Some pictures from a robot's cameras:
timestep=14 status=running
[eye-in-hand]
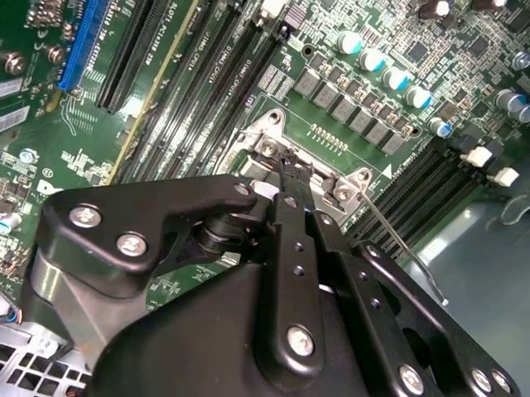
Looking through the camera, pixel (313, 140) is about 6 inches away.
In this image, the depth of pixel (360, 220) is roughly 7 inches.
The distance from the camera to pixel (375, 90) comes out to 6 inches.
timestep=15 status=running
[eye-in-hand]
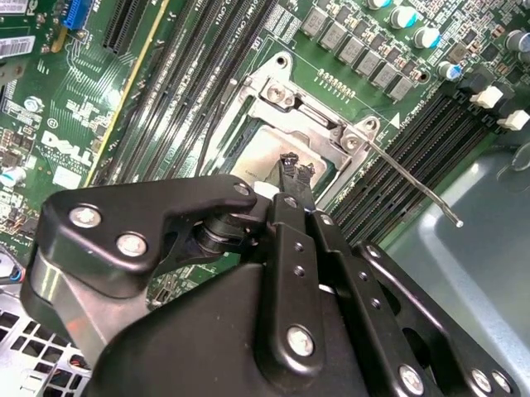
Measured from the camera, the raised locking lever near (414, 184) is 7 inches away.
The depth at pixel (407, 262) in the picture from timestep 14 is 8 inches.
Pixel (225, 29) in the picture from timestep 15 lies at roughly 6 inches from the camera.
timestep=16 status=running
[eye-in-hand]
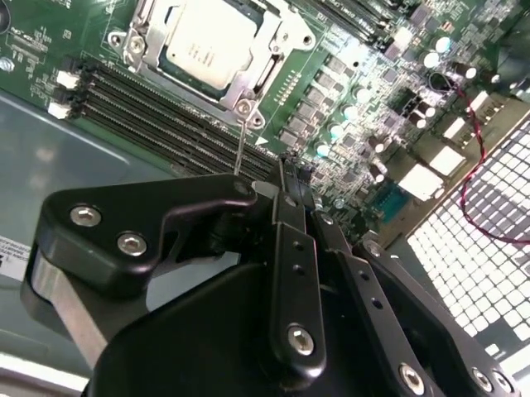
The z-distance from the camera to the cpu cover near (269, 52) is 7 inches.
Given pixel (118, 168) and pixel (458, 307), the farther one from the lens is pixel (118, 168).
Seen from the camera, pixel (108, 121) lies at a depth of 8 inches.
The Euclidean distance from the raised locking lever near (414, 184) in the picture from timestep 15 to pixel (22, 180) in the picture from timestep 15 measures 9 inches.
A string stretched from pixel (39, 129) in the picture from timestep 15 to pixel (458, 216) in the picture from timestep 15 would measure 9 inches.
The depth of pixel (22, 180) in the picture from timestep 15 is 7 inches.
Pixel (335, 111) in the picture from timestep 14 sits 6 inches from the camera.
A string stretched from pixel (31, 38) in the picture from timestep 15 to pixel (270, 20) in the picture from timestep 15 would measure 4 inches.
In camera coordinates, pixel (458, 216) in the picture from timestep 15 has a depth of 7 inches.
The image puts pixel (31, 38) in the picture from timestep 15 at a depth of 5 inches.
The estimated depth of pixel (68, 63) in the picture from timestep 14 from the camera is 5 inches.
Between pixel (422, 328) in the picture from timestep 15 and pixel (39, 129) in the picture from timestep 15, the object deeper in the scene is pixel (39, 129) in the picture from timestep 15.
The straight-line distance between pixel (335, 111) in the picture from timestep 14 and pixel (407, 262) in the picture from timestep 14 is 4 inches.
